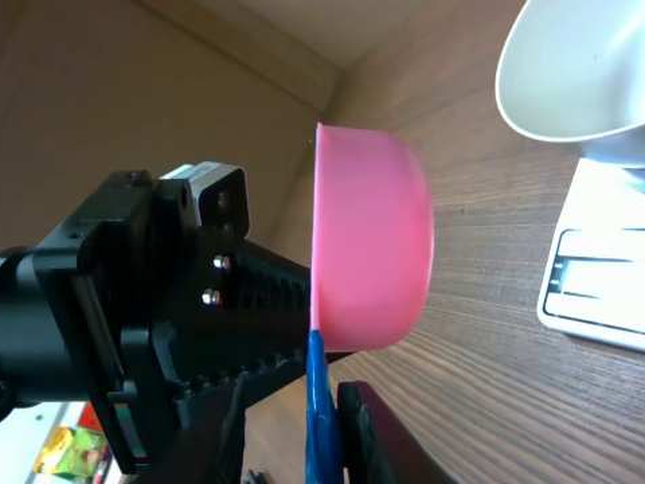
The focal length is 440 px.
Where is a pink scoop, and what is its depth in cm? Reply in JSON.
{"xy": [372, 248], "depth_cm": 10.9}
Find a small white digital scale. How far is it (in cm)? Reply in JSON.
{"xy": [638, 273], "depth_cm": 22.4}
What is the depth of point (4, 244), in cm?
78.9
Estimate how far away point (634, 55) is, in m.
0.25
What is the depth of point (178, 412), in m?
0.14
